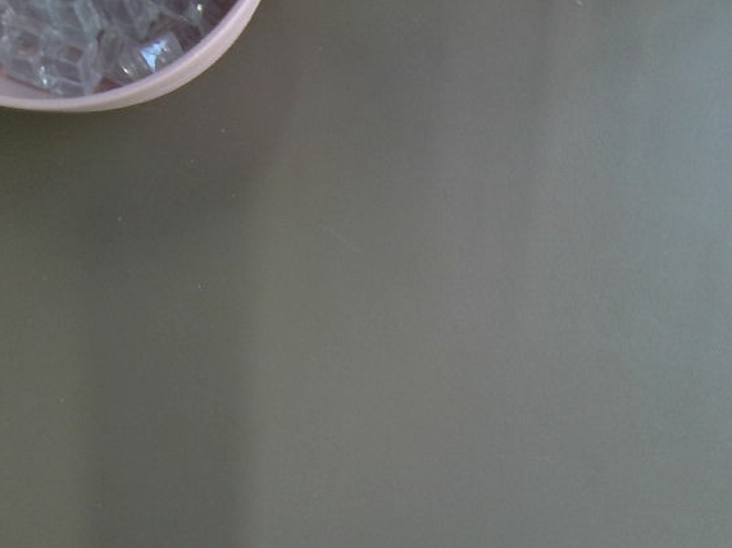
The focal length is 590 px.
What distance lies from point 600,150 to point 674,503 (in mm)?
214

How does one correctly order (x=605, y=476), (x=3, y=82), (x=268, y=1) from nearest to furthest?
(x=3, y=82), (x=268, y=1), (x=605, y=476)

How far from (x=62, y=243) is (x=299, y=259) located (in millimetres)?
133

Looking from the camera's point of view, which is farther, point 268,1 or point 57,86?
point 268,1

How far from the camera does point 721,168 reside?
1.133 ft

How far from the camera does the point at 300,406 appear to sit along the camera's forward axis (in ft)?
1.116

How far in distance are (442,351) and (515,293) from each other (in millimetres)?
54

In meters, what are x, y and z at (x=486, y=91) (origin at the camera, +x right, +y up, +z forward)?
(0.068, 0.103, 0.337)

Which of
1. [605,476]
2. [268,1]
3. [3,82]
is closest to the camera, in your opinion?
[3,82]

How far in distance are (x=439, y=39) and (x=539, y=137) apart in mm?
79

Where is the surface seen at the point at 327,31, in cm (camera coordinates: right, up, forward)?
(-2.1, 13.5, 33.1)

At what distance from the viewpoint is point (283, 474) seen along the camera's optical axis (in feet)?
1.121

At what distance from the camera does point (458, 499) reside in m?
0.347

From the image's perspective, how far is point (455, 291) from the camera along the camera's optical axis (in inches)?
13.45

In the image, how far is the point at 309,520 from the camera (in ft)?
1.127

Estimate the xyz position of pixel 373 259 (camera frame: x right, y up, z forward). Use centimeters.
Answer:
(0.4, 0.8, 33.9)

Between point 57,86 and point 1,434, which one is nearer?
point 57,86

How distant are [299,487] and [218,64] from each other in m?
0.245

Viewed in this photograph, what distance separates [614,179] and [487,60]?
0.326 ft

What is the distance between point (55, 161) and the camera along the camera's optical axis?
327mm

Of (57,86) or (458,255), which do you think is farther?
(458,255)

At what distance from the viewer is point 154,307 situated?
33.4 cm

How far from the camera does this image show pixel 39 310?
0.331 metres
